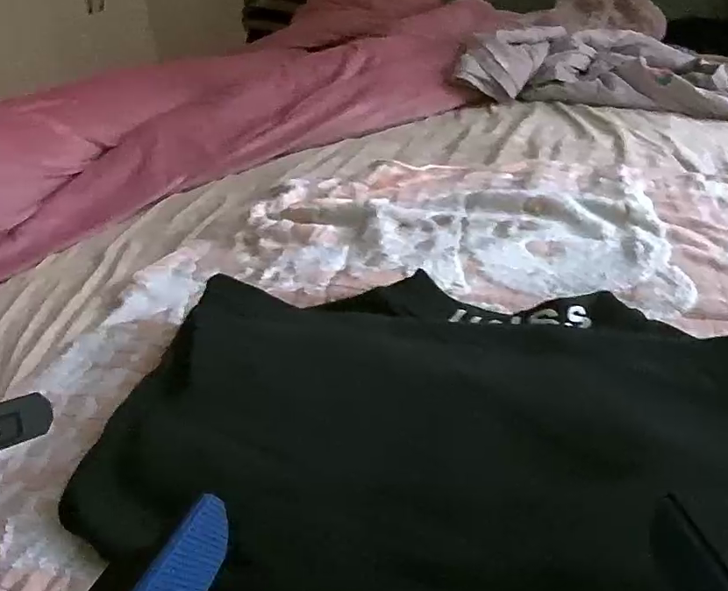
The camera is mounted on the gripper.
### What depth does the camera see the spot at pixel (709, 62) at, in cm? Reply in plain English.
Maybe 78.0cm.

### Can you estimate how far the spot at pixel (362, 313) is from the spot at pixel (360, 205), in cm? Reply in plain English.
It's about 21.0cm.

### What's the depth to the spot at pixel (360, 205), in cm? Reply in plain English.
Estimated at 53.7cm.

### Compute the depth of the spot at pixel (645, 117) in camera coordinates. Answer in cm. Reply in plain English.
Approximately 73.3cm.

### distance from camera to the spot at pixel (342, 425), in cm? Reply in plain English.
That's 26.6cm.

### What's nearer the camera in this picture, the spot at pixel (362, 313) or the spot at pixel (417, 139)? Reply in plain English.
Pretty sure it's the spot at pixel (362, 313).

